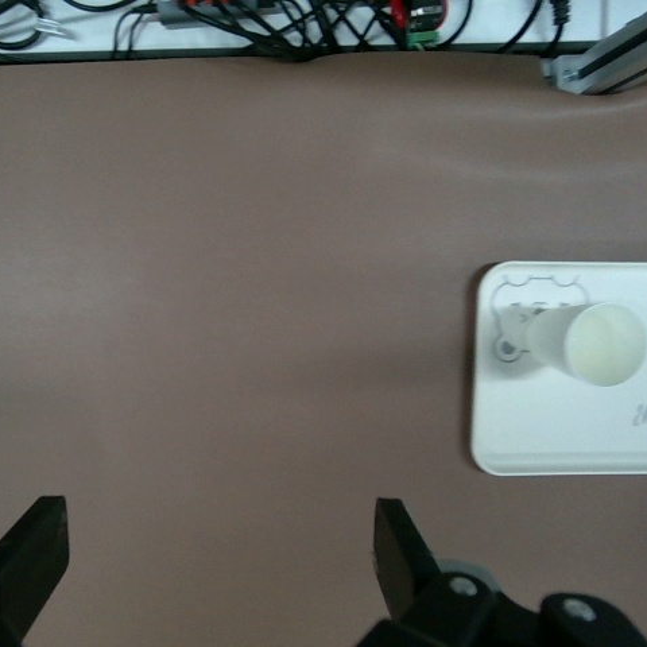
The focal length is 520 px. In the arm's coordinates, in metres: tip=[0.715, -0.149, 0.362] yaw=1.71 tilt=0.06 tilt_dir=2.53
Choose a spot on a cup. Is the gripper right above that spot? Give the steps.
Cup: pixel (595, 343)
Where the gripper would land: (230, 374)
Gap right in the image ≈ 0.320 m
Gap up in the image ≈ 0.030 m
Image right, in the arm's axes = (cos(yaw), sin(yaw)) = (cos(1.71), sin(1.71)) = (-0.139, 0.990)
Image up, in the arm's axes = (-sin(yaw), cos(yaw)) = (-0.990, -0.139)
Move = gap right × image right + gap up × image up = 0.320 × (-0.139, 0.990) + 0.030 × (-0.990, -0.139) = (-0.074, 0.313) m
Target = tip + move = (0.715, -0.149) + (-0.074, 0.313) = (0.641, 0.164) m
Distance to move = √((-0.074)² + 0.313²) = 0.322 m
Lined up (within 0.02 m)? 0.322 ≥ 0.02, so no
